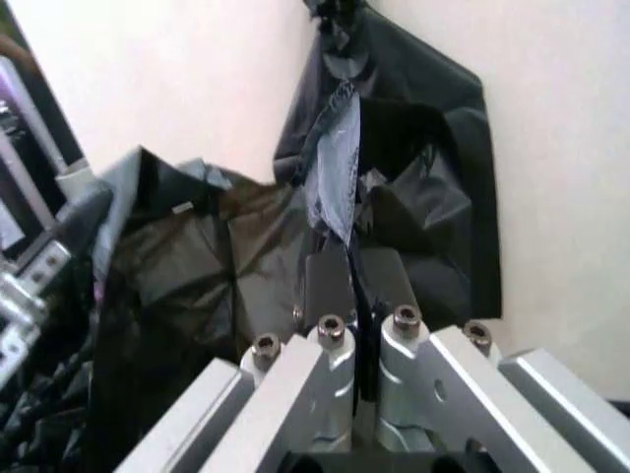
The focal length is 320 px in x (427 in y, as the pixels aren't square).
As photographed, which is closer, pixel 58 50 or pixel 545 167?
pixel 545 167

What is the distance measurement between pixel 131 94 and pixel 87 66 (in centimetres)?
9.5

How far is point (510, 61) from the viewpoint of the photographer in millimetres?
365

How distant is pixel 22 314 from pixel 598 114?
1.778ft

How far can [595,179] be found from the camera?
0.382 m

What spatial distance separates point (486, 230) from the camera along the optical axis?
1.374ft

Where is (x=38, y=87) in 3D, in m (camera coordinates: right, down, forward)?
(-0.997, -0.412, 1.167)

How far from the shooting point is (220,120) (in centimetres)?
53.3

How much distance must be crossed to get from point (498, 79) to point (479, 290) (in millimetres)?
210

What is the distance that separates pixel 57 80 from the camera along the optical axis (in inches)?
24.39

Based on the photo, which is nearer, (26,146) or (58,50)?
(58,50)

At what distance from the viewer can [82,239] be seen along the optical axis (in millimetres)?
201

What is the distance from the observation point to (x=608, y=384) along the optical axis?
480 mm

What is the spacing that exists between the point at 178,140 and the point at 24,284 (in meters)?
0.429

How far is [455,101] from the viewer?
0.382 m

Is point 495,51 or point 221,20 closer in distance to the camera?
point 495,51

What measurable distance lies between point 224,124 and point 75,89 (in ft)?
1.084

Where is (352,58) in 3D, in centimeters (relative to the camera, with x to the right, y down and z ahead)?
(5.4, -16.8, 40.0)

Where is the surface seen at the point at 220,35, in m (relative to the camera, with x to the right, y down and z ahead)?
(-0.133, -0.225, 0.475)

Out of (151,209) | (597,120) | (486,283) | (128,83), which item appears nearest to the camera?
(151,209)

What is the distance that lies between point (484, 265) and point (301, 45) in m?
0.340

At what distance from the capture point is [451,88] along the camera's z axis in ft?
1.243

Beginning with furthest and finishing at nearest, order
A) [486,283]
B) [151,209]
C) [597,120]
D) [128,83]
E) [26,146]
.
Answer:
[26,146] > [128,83] > [486,283] > [597,120] > [151,209]
